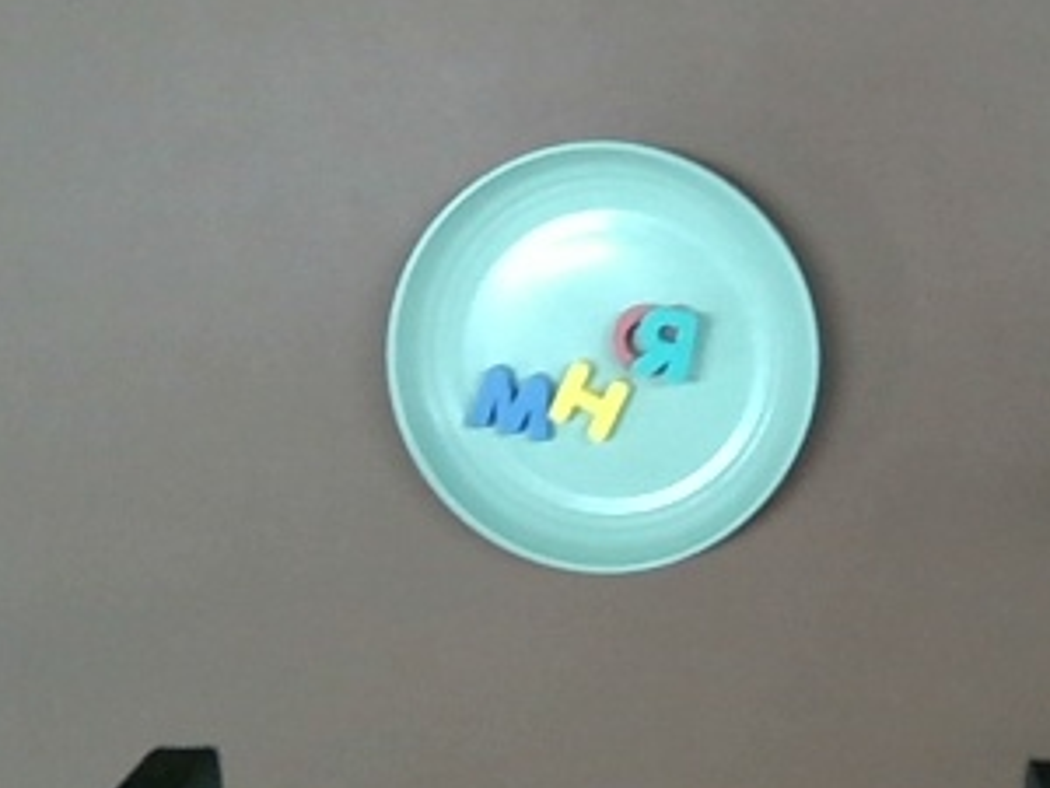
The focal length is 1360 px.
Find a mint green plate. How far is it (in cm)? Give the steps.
Location: (579, 232)
Opposite edges: (603, 141), (603, 572)
Size in the image = 572 - 141 = 431 px
Real size ≈ 20.0 cm
Depth = focal length * real size / size in the image = 1360 * 20.0 / 431 = 63.1 cm
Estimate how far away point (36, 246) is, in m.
0.666
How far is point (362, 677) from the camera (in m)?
0.672
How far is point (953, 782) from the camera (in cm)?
65.4
